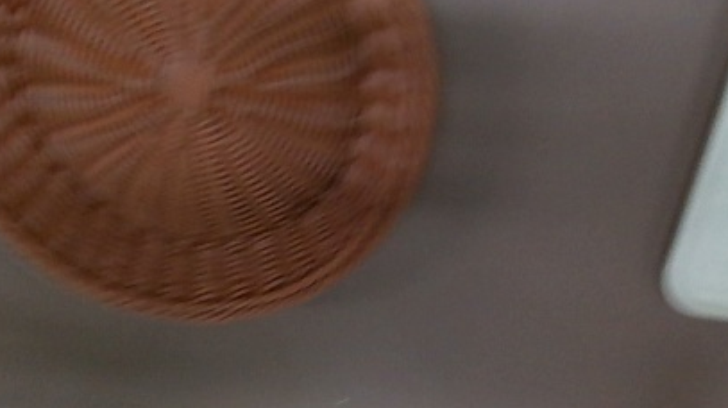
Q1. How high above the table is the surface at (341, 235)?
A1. 0.044 m

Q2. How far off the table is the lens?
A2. 0.429 m

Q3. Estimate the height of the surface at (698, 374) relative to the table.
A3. 0.000 m

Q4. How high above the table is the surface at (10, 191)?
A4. 0.042 m

